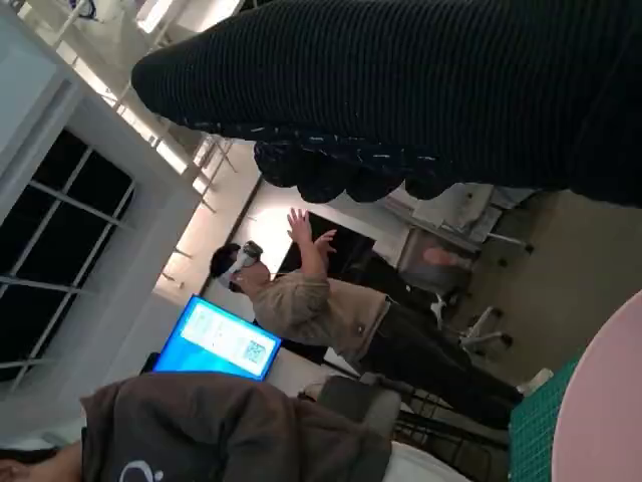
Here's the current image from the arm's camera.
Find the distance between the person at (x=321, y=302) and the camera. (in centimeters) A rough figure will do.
~135 cm.

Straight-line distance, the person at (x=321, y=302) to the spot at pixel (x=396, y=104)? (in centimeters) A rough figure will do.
~130 cm.

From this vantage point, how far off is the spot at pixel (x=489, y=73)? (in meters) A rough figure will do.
~0.06 m.

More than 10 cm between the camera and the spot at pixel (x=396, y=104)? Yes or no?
No.

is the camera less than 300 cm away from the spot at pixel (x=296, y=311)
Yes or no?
Yes.

